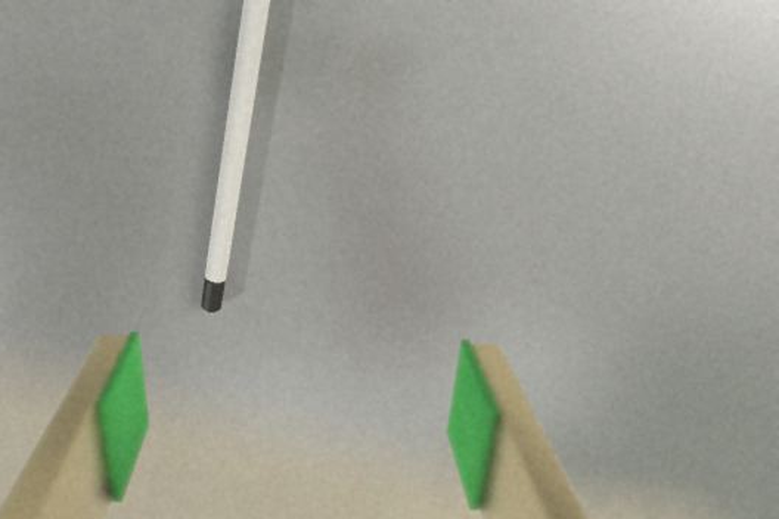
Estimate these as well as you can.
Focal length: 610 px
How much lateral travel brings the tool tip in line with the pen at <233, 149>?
left by 2.3 cm
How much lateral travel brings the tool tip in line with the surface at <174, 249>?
left by 4.7 cm
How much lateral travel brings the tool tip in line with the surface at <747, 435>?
right by 18.5 cm
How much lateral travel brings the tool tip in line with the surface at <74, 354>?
left by 9.1 cm
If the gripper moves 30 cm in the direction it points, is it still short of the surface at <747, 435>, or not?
no
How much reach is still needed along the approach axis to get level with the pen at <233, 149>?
around 11.6 cm
